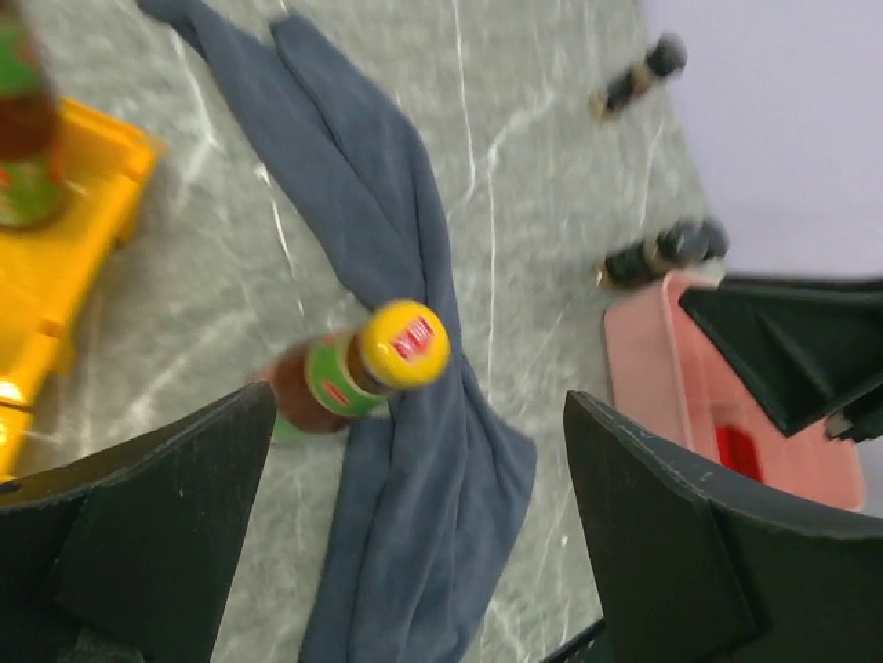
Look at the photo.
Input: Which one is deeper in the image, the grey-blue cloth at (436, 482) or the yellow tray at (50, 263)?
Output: the grey-blue cloth
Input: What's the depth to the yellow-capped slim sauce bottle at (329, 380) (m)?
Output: 0.232 m
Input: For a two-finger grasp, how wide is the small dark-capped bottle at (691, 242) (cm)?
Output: 3.6 cm
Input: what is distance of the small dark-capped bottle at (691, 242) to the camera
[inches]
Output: 19.1 in
